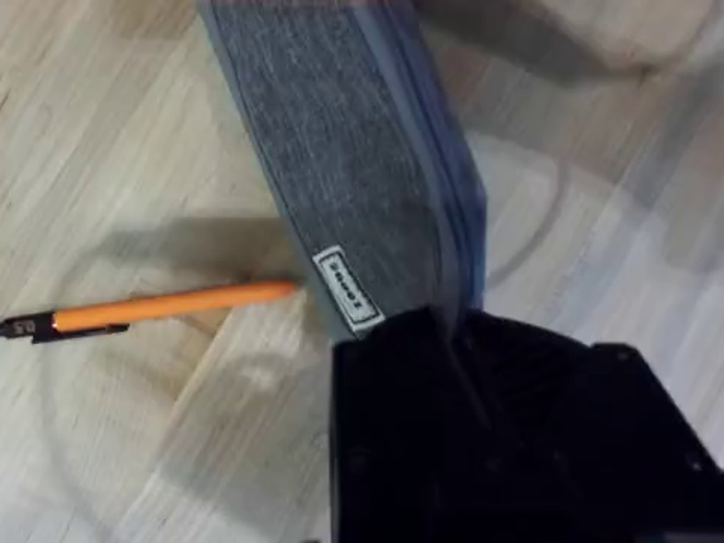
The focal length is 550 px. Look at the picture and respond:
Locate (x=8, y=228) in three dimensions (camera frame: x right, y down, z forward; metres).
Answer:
(-0.170, -0.021, 0.252)

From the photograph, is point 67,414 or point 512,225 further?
point 512,225

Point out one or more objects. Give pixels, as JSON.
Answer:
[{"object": "small white label", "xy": [346, 287]}]

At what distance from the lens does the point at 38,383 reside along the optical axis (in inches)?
9.89

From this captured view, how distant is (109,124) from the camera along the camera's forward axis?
261 mm

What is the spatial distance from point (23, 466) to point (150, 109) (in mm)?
183

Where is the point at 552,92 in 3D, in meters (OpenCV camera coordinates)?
(0.099, -0.093, 0.297)

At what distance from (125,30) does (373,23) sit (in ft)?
0.44

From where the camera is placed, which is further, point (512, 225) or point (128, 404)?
point (512, 225)

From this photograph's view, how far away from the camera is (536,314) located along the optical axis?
291 mm

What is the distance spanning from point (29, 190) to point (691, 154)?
1.114 feet

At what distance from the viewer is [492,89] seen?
29.2cm

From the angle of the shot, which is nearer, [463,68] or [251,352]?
[251,352]

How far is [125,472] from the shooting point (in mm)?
256

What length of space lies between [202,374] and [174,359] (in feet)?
0.05

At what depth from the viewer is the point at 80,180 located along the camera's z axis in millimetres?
258

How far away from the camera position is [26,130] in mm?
255

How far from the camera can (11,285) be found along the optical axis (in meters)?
0.25
